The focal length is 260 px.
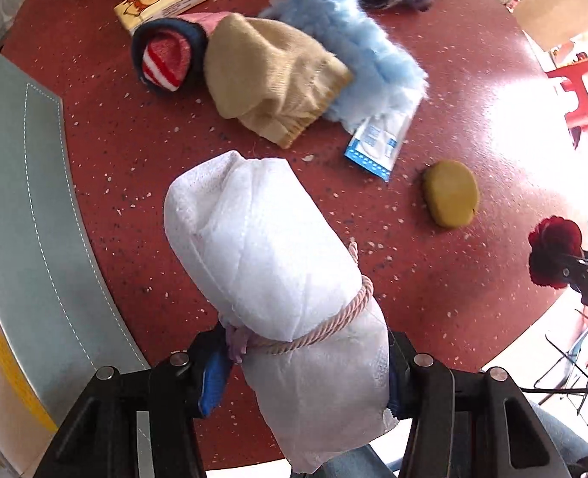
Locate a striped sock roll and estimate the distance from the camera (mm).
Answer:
(167, 59), 119 mm

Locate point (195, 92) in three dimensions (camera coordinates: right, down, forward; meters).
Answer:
(-0.070, -0.103, 0.157)

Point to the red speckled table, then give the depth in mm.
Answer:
(428, 290), 180 mm

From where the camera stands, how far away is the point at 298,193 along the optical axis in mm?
91

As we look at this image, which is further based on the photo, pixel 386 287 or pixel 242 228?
pixel 386 287

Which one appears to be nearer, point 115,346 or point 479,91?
point 115,346

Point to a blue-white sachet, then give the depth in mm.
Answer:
(379, 143), 168 mm

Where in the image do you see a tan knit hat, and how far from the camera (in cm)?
[269,76], 11.4 cm

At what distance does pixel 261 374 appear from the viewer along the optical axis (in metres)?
0.087

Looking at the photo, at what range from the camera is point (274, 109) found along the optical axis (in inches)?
5.03

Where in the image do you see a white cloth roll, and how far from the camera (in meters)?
[265, 256], 0.078 meters

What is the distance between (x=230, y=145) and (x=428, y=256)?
0.162 meters

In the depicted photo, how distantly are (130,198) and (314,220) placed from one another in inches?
5.47

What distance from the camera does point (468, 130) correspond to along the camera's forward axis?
179 millimetres

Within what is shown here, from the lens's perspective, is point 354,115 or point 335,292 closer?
point 335,292

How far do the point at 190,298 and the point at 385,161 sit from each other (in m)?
0.162

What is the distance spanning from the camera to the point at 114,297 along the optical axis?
0.514 ft

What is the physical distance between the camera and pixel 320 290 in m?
0.082

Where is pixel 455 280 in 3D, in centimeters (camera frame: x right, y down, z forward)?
(13.1, 3.4, 18.3)

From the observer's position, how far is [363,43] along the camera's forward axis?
12.8cm

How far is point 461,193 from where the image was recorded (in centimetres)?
17.1

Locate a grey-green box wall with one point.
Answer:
[29,213]

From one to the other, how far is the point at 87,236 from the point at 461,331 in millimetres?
313
